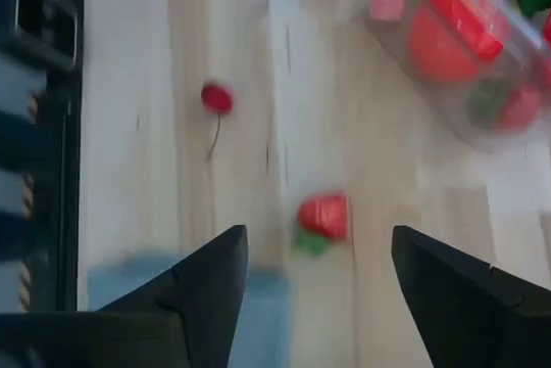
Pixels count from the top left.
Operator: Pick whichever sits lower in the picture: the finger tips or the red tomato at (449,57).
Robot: The finger tips.
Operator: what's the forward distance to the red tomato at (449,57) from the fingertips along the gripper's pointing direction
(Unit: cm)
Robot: 10.4 cm.
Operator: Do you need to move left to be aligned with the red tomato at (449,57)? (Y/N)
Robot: N.
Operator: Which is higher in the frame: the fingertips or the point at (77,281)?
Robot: The fingertips.
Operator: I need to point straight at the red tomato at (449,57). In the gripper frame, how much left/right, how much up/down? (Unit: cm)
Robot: Right 7.5 cm; up 5.5 cm.
